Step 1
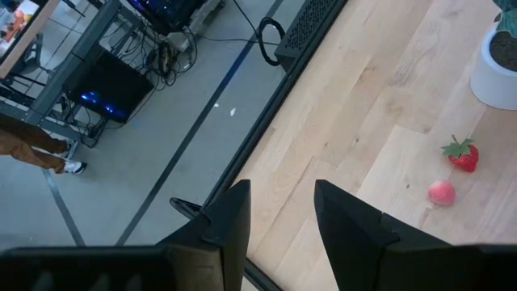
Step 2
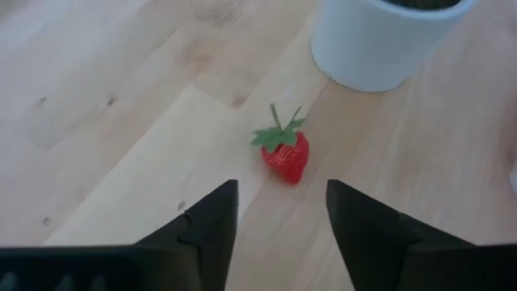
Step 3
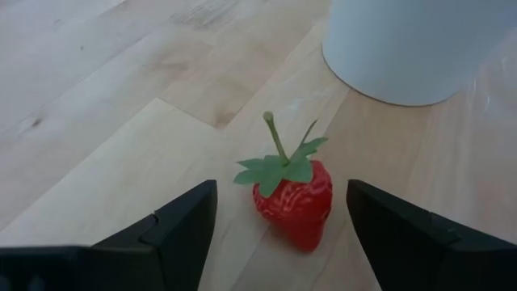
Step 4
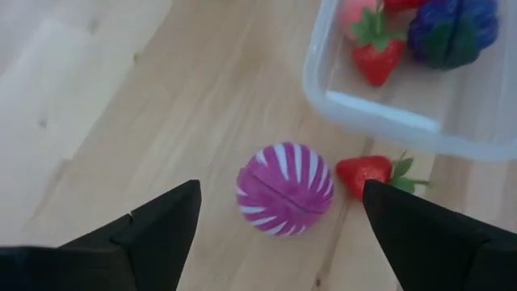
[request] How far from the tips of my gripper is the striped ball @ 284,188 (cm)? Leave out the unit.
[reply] 2.7
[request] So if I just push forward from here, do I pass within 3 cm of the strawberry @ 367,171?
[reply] Nope
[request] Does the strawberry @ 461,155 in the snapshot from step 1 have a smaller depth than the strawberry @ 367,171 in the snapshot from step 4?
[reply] Nope
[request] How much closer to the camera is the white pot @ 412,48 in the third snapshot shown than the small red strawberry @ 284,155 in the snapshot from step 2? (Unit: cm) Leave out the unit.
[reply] 3.6
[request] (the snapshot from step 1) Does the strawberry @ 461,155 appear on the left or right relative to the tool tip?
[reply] right
